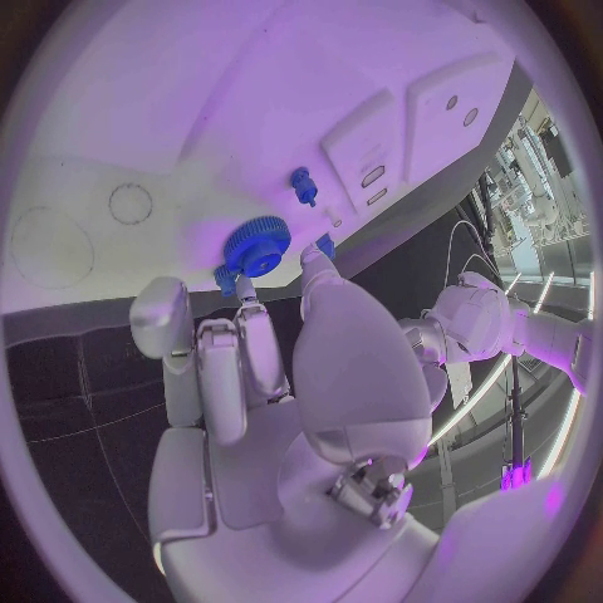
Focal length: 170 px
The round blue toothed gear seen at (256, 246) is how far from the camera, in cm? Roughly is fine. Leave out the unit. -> 13
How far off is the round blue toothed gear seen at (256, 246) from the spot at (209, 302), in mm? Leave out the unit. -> 125
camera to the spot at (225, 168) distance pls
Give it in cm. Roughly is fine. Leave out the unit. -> 7
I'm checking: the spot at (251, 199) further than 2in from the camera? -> yes
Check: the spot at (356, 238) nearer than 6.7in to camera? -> no
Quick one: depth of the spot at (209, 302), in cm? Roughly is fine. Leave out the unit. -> 21
